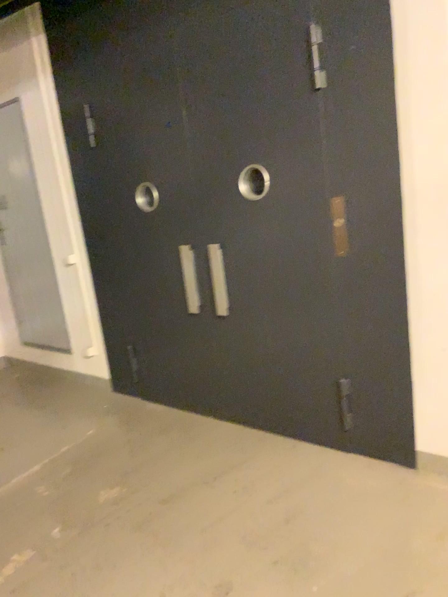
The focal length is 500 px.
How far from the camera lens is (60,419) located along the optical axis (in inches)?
145

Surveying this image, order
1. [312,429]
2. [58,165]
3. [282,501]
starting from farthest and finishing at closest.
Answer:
[58,165] > [312,429] > [282,501]

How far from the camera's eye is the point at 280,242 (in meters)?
2.80

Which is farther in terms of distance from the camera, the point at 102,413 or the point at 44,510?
the point at 102,413

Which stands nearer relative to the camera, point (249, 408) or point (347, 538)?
point (347, 538)

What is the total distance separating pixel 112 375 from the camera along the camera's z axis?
419 cm

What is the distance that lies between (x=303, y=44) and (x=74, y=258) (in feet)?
8.32

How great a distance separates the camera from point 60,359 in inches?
186

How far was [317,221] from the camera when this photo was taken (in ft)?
8.58

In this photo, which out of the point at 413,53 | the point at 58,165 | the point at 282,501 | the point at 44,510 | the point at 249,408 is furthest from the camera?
the point at 58,165

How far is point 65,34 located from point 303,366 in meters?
2.84

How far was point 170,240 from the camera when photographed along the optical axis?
3.37 metres

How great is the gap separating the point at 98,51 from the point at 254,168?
1.50 m

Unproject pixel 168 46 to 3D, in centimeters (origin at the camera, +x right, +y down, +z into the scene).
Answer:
(-33, -146, 297)

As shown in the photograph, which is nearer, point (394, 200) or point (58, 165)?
point (394, 200)

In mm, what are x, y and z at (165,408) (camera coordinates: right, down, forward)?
(-424, 860, 3691)

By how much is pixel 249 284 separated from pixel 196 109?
1.08 m

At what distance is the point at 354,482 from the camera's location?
8.22ft

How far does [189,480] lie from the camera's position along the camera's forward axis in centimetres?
273

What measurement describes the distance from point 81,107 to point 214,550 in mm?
3025

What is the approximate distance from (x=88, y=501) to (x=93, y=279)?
74.9 inches

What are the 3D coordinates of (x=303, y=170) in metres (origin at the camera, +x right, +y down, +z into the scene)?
(0.42, -0.63, 2.59)

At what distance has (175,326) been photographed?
355cm
